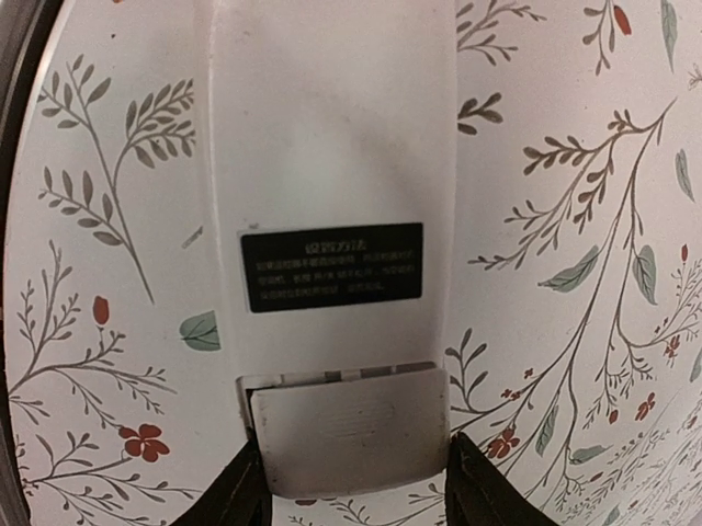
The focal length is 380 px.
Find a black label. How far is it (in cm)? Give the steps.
Pixel: (327, 267)
Edge pixels: (245, 273), (421, 262)
Span in the image = √((421 - 245)² + (273 - 262)²) = 176 px
Actual span ≈ 3.7 cm
Depth = focal length · actual span / span in the image = 380 · 3.7 / 176 = 8.0 cm
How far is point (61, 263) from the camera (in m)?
0.083
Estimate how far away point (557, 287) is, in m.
0.110
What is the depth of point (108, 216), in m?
0.082
